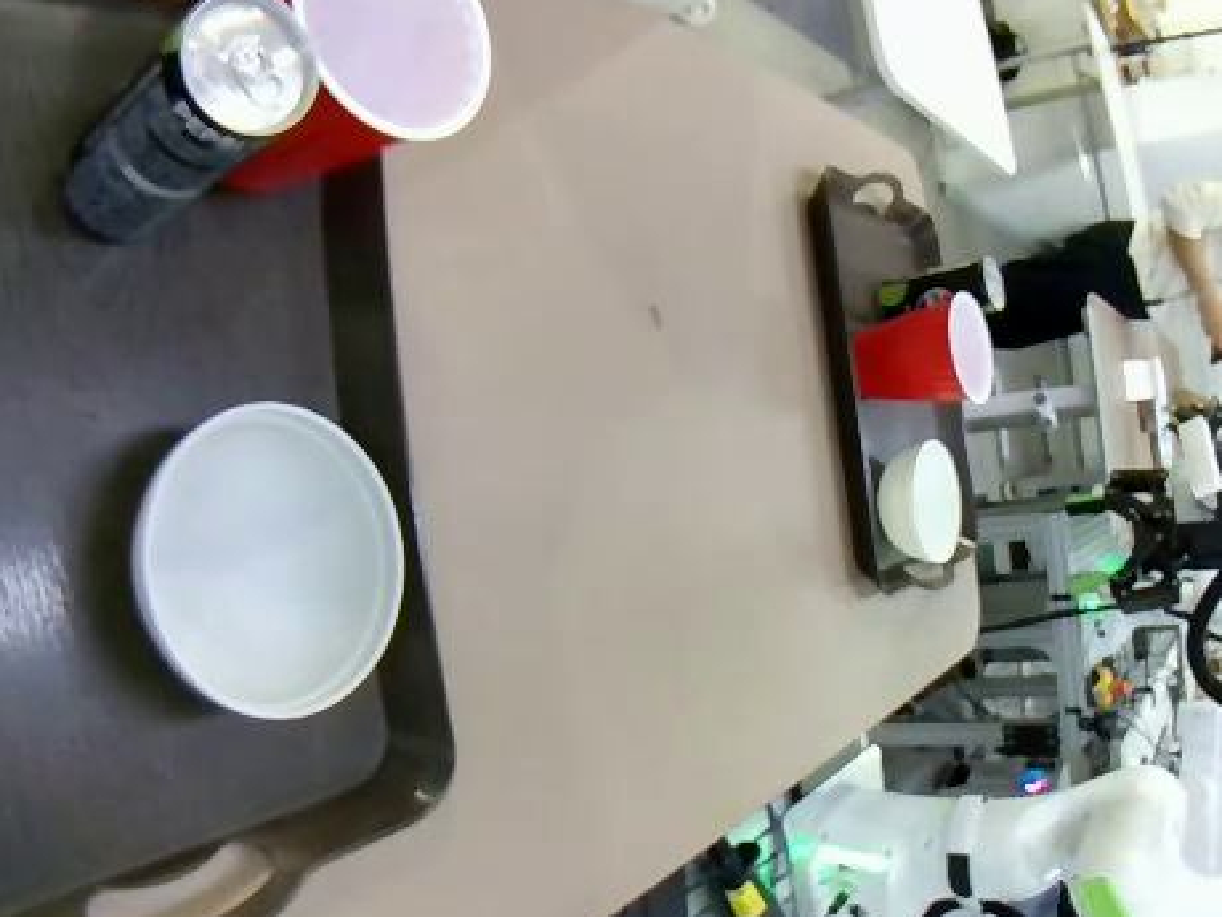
The real width of the red plastic cup seen at (923, 357) is roughly eight centimetres.
Seen from the camera, the red plastic cup seen at (923, 357) lies at a depth of eighty-one centimetres.
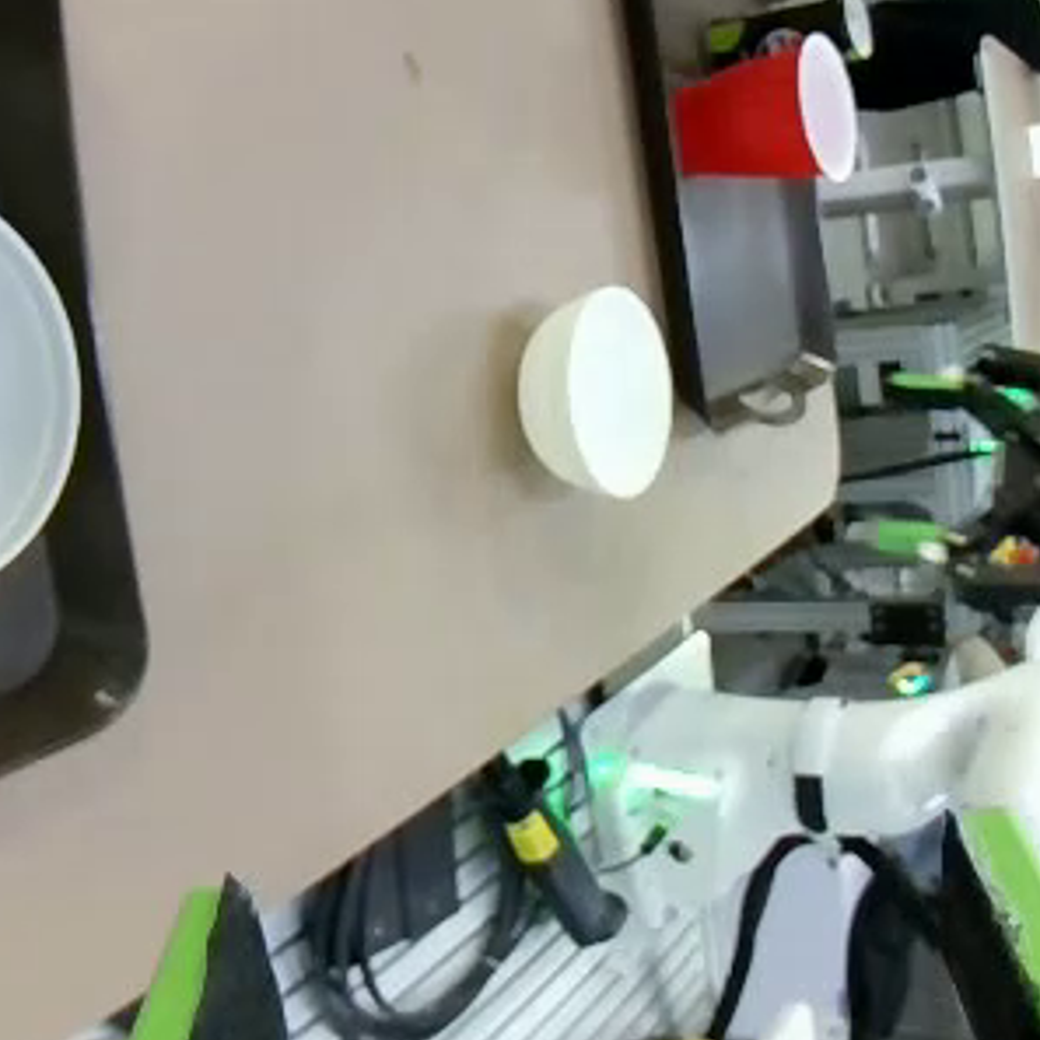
Seen from the camera, the red plastic cup seen at (772, 113) lies at a depth of eighty centimetres.
